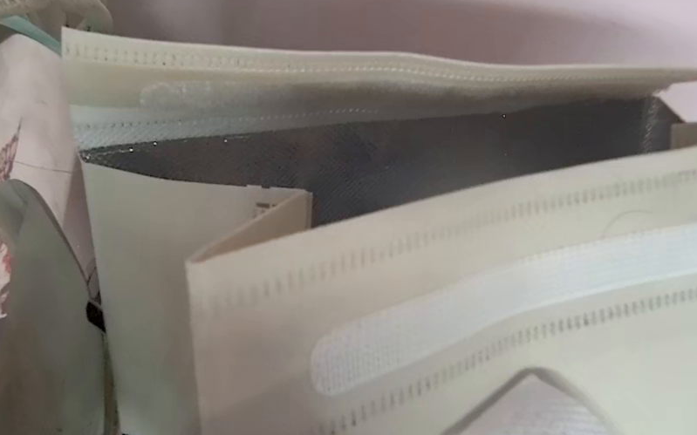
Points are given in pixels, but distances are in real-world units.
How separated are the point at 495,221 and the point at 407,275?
0.019m

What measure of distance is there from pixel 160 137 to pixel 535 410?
94 millimetres

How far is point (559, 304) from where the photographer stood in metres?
0.109

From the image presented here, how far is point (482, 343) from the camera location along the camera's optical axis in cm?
10.1

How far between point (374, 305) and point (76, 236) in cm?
9.1

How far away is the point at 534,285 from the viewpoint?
106 millimetres

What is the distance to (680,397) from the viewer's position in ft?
0.408

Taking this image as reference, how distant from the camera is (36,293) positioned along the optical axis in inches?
5.06

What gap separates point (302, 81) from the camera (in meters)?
0.132

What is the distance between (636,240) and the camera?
11.5cm

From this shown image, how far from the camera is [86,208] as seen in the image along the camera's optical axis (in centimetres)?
14.5

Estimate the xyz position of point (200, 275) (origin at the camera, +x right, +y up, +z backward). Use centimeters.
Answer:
(-1.8, -0.7, -7.1)

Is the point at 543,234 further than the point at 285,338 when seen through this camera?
Yes

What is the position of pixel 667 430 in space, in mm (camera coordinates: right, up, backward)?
(63, -40, -124)

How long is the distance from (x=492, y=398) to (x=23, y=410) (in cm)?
9.6

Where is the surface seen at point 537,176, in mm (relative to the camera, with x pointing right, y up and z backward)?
(32, 6, -103)

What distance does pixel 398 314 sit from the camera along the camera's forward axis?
0.293 feet

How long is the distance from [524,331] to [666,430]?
0.042 metres

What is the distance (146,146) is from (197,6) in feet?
0.440
